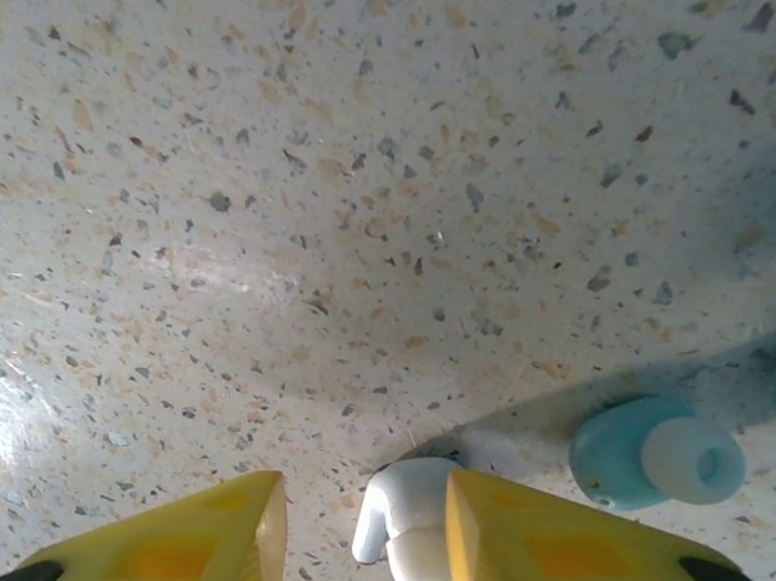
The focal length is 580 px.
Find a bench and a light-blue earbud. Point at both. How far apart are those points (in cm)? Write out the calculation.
Bench: at (253, 147), depth ≈ 9.3 cm
Light-blue earbud: at (658, 461), depth ≈ 8.2 cm
Gap across the image ≈ 7.6 cm
Depth gap = 9.3 - 8.2 = 1.1 cm
Distance = √(gap across the image² + depth gap²) = √(7.6² + 1.1²) = 7.7 cm
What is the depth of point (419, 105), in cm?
8.5
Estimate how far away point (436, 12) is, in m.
0.079
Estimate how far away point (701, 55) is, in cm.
7.5
